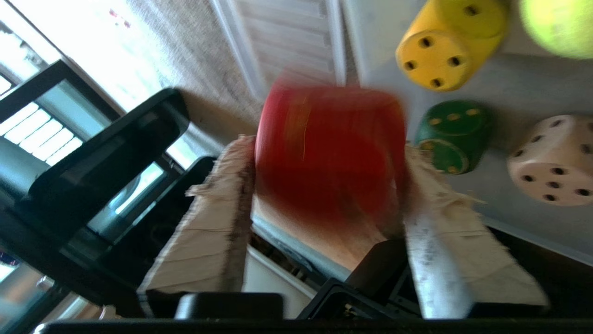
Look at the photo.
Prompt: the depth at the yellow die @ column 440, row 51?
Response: 7.6 in

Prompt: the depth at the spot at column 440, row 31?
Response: 7.3 in

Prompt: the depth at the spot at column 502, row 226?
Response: 14.0 in

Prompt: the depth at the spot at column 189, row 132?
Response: 43.6 in

